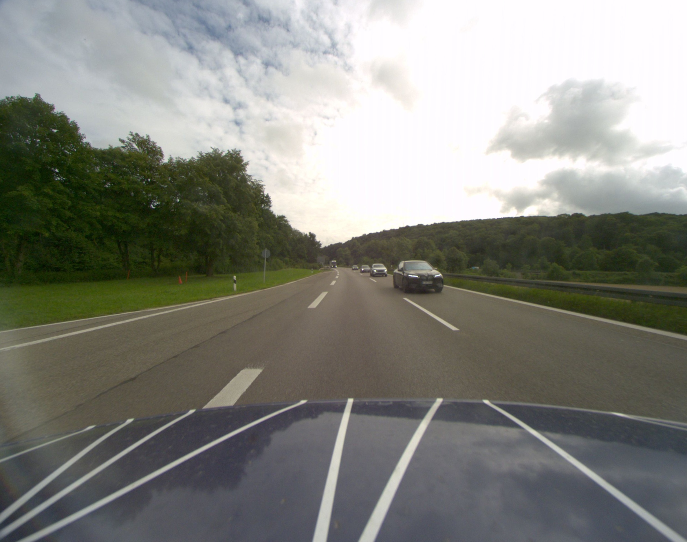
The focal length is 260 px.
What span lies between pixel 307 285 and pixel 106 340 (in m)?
16.5

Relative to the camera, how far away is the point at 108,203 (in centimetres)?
2535

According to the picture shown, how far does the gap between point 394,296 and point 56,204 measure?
2928 cm

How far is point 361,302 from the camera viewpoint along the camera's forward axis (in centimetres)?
1158

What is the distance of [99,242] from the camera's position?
153 ft

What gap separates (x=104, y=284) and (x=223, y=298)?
53.7 feet

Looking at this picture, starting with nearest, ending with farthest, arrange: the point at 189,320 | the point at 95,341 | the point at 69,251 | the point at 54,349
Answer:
1. the point at 54,349
2. the point at 95,341
3. the point at 189,320
4. the point at 69,251

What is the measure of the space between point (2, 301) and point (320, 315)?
57.5 feet

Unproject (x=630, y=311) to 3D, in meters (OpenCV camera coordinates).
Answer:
(6.99, 0.98, 6.20)

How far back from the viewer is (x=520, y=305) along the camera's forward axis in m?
9.53

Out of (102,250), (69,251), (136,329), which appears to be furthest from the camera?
(102,250)

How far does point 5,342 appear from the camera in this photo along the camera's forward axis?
670cm

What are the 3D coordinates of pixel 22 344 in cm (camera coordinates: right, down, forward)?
(-744, 171, 638)

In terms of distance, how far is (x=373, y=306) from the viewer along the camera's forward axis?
1044 centimetres

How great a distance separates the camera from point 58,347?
6.06 m

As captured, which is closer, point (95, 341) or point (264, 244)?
point (95, 341)

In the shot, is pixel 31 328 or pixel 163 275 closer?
pixel 31 328

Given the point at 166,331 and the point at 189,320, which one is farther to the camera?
the point at 189,320

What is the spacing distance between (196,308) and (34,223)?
69.6 feet

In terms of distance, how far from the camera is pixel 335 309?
9.98 meters

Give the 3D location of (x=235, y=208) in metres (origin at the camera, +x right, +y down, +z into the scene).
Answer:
(-12.50, -7.27, 31.04)

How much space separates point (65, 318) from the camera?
8.85 metres

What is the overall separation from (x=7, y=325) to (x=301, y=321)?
8.28m
